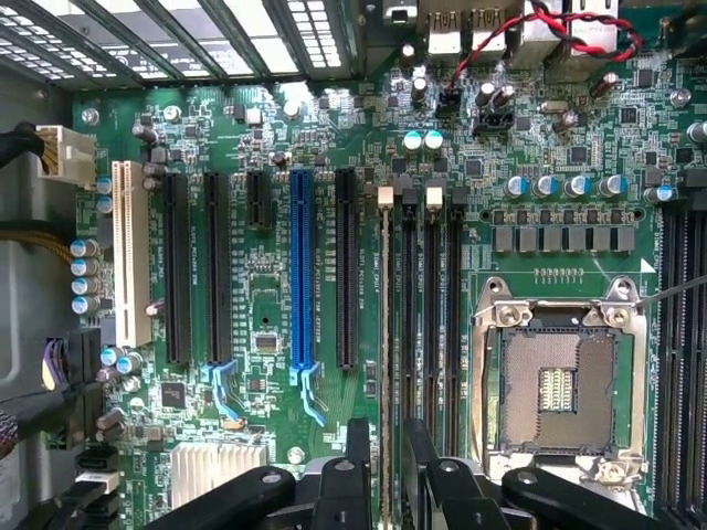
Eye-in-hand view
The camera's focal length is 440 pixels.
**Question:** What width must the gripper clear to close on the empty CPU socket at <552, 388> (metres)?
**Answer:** Best guess: 0.049 metres.

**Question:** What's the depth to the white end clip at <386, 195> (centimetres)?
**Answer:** The depth is 18.2 centimetres.

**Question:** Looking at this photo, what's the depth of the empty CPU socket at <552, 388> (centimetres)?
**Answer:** That's 19.7 centimetres.

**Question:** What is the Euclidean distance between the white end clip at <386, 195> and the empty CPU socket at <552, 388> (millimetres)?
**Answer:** Somewhere around 116 millimetres.

